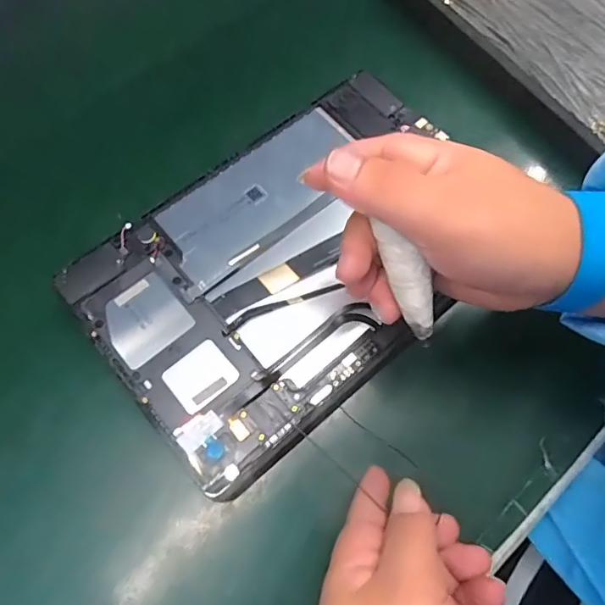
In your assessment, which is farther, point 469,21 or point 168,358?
point 469,21

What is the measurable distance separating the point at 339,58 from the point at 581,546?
399mm

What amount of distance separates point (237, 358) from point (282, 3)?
1.325 ft

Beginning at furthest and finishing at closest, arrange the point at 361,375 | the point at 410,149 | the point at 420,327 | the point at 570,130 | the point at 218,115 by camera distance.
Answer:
the point at 218,115 > the point at 570,130 > the point at 361,375 > the point at 420,327 > the point at 410,149

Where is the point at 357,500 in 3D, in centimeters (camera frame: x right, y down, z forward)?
(2.6, 9.3, 23.3)

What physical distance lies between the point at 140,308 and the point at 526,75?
300 mm

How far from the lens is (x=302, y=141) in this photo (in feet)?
1.03

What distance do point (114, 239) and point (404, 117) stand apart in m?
0.20

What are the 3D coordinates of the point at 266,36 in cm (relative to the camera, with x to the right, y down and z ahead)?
(-3.7, -27.2, 50.6)

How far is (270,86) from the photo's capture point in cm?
50.0

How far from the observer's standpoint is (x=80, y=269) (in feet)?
0.90

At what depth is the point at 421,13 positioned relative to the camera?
368 millimetres

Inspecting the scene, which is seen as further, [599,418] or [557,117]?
[557,117]

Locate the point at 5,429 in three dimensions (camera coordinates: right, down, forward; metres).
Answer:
(-0.162, 0.069, 0.270)

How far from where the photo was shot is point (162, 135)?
52.7 cm

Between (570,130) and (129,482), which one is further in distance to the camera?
(570,130)

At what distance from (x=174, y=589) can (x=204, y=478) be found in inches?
2.46

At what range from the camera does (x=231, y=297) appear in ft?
0.90

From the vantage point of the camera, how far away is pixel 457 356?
298 mm

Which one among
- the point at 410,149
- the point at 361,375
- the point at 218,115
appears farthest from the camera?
the point at 218,115

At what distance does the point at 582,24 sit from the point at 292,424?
34.9 cm

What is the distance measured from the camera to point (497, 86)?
1.143ft

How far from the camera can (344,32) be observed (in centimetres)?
43.2
